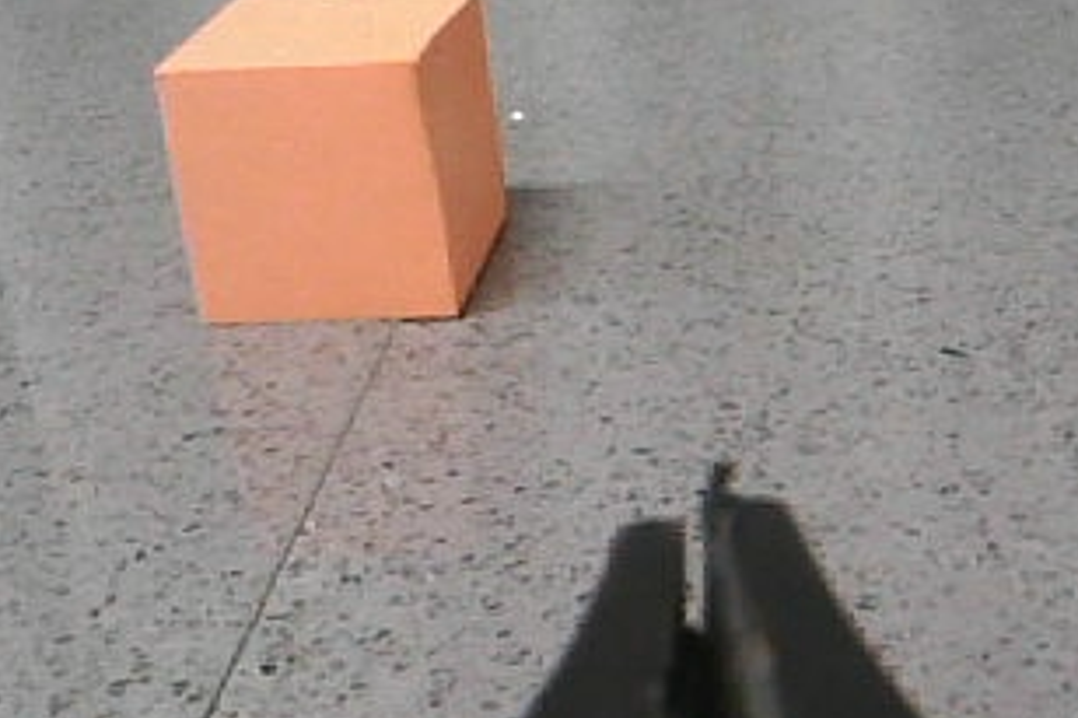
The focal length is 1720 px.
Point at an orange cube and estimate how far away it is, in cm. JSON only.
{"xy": [330, 152], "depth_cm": 38.0}
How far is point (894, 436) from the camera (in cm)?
32.9
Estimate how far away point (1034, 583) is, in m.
0.284
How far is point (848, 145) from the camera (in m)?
0.475
